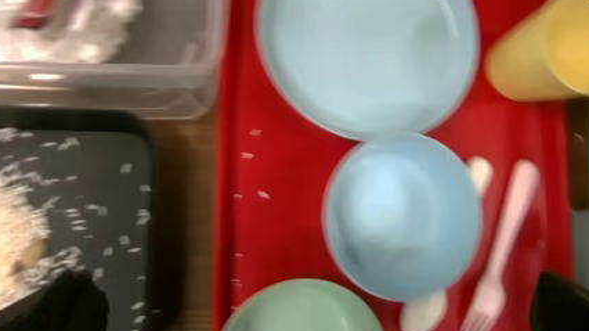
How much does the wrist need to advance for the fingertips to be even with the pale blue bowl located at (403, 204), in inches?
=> Approx. 9.2in.
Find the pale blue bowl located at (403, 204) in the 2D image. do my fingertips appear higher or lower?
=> Lower.
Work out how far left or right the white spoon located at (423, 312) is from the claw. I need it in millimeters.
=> 83mm right.
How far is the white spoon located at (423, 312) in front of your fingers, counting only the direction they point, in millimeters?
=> Approx. 187mm.
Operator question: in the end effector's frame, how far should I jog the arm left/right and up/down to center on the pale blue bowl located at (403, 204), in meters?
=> 0.068m right; 0.138m down.
